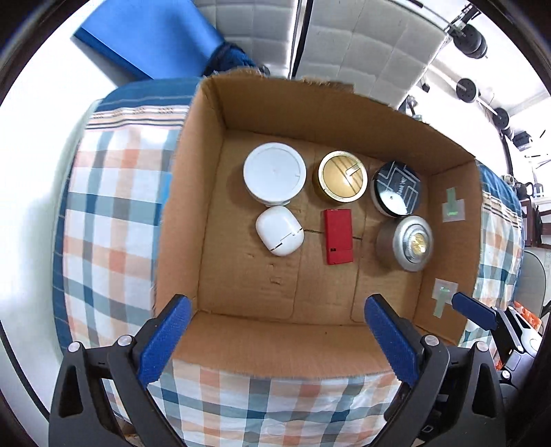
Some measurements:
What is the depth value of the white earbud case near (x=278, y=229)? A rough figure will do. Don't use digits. twenty-two centimetres
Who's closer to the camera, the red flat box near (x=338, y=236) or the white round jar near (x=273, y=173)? the white round jar
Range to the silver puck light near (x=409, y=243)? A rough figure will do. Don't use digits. twenty centimetres
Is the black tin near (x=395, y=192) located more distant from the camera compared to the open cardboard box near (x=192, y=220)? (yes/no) yes
